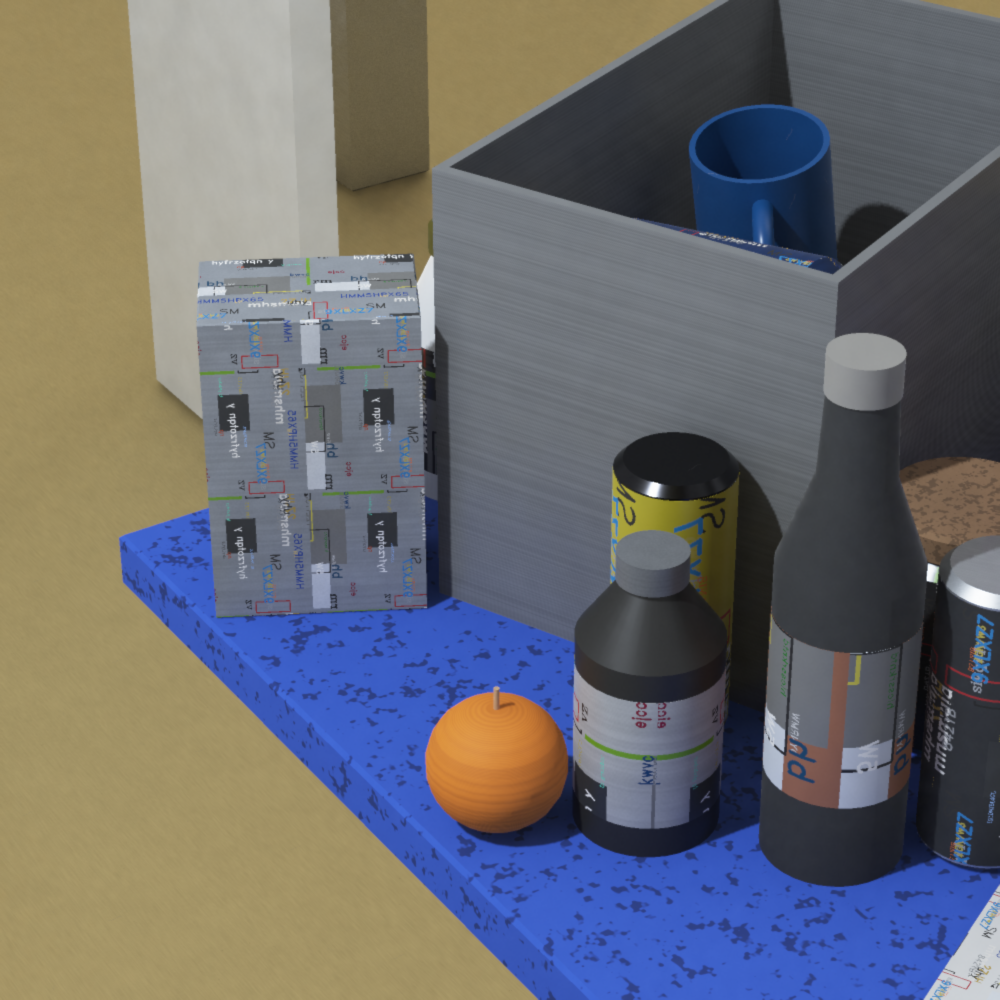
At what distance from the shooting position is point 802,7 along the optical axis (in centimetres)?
141.7

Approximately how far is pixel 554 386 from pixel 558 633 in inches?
5.11

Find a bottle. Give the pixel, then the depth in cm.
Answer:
(845,637), 107.1 cm

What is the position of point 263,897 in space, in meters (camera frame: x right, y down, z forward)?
(-0.222, 0.373, 2.606)

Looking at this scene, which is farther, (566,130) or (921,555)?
(566,130)

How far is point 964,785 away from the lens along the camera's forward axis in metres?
1.120

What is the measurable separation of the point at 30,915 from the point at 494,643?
140.6 centimetres

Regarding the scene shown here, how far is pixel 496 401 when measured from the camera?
1.249 metres

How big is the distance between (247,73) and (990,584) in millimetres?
2037

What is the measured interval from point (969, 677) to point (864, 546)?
7.8 cm

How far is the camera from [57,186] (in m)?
3.976

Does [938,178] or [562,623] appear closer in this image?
[562,623]

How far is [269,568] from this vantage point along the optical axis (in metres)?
1.293

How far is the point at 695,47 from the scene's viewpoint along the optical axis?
136.9 cm

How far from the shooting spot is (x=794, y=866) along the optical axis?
113.6 centimetres

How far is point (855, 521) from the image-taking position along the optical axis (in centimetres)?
105.7

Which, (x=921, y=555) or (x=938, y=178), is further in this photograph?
(x=938, y=178)

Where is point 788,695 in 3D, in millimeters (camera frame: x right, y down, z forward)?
(114, 77, 1099)
